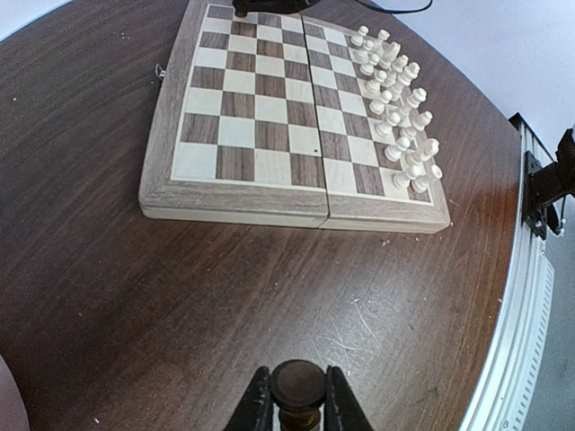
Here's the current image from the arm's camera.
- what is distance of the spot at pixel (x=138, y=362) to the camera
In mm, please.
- 175mm.
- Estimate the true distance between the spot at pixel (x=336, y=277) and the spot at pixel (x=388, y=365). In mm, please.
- 91mm.
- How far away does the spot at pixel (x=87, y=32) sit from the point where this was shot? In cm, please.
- 25.0cm.
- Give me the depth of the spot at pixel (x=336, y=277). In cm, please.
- 24.7cm.
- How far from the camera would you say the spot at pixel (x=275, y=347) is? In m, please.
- 0.211m.
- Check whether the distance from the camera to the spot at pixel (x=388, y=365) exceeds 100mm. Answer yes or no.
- Yes.
